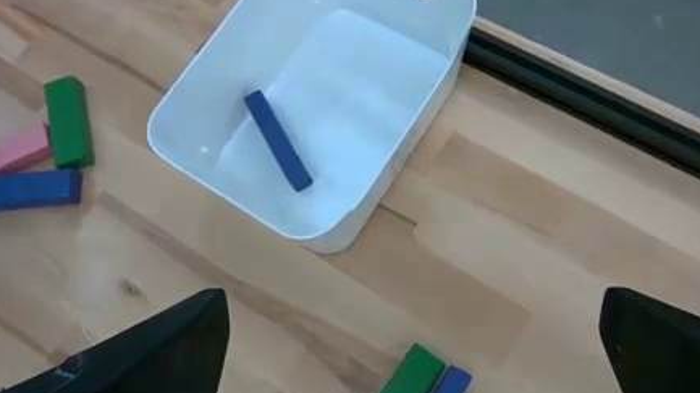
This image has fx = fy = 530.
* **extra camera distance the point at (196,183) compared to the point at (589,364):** 0.082 meters
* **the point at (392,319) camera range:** 0.350 meters
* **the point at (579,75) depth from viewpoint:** 0.373 meters
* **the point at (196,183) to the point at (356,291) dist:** 0.148 meters
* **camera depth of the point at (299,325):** 0.358 meters
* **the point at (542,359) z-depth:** 0.327 meters
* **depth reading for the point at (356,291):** 0.360 meters
